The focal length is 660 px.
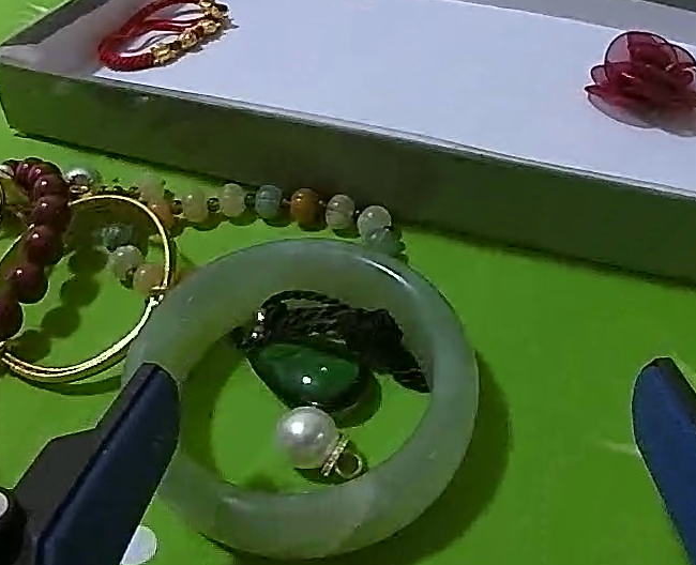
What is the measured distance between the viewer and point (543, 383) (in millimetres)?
155

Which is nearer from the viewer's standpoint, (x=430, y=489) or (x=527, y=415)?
(x=430, y=489)

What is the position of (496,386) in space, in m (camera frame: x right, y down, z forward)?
(0.035, 0.025, 0.155)

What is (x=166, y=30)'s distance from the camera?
0.282m

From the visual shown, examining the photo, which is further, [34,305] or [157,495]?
[34,305]

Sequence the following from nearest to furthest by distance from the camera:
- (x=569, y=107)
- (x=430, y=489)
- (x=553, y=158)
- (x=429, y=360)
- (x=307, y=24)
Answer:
(x=430, y=489) < (x=429, y=360) < (x=553, y=158) < (x=569, y=107) < (x=307, y=24)

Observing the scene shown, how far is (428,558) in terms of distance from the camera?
0.127 metres

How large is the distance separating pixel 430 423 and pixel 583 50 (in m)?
0.205

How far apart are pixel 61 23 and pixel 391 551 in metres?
0.238

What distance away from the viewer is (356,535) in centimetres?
11.9

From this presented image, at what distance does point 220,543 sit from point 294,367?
45 mm

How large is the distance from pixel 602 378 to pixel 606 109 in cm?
12.4

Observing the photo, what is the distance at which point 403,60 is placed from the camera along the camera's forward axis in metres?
0.260

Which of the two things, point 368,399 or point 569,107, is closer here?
point 368,399

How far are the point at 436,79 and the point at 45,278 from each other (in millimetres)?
163

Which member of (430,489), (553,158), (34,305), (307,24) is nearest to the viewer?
(430,489)

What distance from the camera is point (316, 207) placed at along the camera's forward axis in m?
0.194

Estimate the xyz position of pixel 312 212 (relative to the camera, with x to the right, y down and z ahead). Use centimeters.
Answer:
(-1.1, -2.0, 19.3)

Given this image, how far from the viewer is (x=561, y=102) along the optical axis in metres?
0.237

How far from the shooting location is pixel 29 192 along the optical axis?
186 mm

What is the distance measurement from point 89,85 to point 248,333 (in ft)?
0.343

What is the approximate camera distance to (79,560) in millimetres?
76

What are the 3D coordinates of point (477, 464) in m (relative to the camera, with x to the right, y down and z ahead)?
(0.028, 0.041, 0.141)
